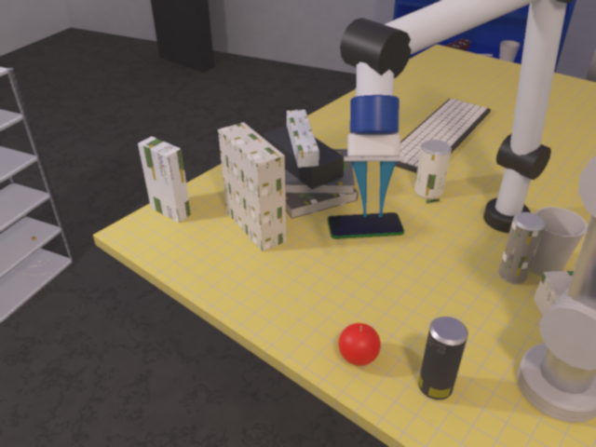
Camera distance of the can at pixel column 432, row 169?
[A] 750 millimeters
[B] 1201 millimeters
B
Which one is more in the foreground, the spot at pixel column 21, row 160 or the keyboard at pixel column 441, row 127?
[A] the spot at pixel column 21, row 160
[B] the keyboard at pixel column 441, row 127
B
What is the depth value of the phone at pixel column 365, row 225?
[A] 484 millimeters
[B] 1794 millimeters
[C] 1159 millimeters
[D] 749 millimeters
C
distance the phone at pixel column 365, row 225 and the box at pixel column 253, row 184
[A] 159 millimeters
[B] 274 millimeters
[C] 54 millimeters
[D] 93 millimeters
B
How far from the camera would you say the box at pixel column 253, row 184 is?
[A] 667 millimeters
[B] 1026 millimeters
B
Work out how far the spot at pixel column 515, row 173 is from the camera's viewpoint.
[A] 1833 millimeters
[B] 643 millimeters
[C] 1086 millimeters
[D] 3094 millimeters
C
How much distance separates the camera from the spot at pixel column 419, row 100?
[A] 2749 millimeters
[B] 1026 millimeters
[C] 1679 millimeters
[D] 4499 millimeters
C
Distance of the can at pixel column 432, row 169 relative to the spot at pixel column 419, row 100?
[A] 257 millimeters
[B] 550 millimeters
B
